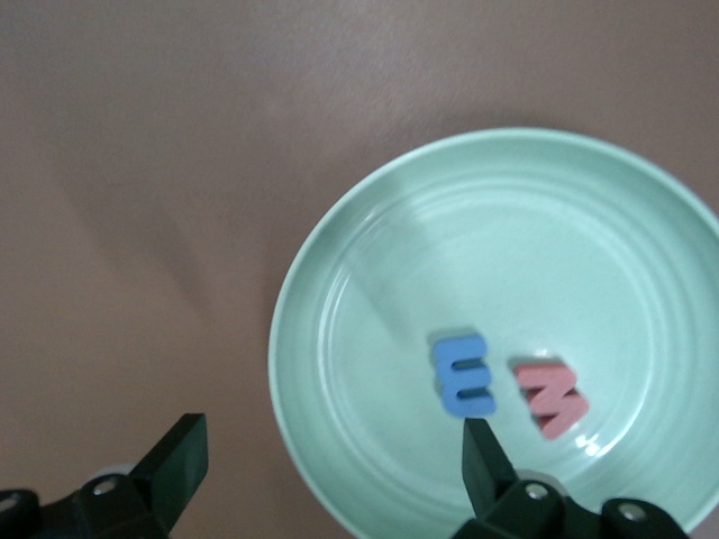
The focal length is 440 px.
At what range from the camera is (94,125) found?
0.217m

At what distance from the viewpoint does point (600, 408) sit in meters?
0.198

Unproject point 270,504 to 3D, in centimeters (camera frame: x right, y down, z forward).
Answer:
(-5.0, 12.4, 23.3)

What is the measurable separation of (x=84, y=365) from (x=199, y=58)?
17.2cm

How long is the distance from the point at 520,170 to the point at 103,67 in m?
0.205

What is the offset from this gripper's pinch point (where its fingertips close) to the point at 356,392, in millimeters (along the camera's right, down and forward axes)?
(7, -5, 46)

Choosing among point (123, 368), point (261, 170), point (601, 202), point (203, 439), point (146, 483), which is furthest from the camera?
point (123, 368)

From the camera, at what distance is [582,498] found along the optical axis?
200 millimetres

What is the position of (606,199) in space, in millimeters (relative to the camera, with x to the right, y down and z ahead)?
(101, -31, 180)

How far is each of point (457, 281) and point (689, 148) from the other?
11.3cm

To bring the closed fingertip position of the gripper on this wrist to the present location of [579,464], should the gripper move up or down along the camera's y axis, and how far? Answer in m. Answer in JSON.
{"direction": "down", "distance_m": 0.026}

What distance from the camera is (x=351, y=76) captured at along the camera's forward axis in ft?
0.651

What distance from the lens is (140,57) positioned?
0.210 m

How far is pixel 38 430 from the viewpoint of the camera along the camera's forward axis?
0.246 meters

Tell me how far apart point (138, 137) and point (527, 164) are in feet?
0.605

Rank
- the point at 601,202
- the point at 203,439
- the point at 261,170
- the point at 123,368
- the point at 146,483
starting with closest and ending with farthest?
the point at 146,483, the point at 203,439, the point at 601,202, the point at 261,170, the point at 123,368

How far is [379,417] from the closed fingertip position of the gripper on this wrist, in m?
0.051

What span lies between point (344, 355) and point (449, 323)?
52 millimetres

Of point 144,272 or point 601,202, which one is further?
point 144,272

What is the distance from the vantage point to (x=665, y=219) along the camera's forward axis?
6.83 inches

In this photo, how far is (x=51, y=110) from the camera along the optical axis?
219mm

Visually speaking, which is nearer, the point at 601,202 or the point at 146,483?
the point at 146,483

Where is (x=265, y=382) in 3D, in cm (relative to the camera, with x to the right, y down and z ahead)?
(-5.0, 5.6, 22.4)

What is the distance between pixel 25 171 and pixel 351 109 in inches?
6.86

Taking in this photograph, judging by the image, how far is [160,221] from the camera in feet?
0.720

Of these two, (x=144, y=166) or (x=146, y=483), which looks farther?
(x=144, y=166)

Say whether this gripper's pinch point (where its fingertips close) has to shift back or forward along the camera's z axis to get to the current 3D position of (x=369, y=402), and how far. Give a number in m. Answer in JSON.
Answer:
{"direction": "forward", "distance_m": 0.046}
